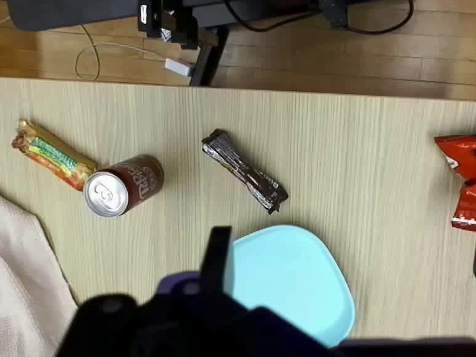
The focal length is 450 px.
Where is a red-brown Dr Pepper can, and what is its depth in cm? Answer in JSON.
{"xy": [125, 183], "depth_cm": 50.4}
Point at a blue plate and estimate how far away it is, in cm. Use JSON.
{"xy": [286, 278], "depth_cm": 60.9}
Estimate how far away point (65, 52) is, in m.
1.344
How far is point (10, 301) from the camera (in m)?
0.644
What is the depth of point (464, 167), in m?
0.503
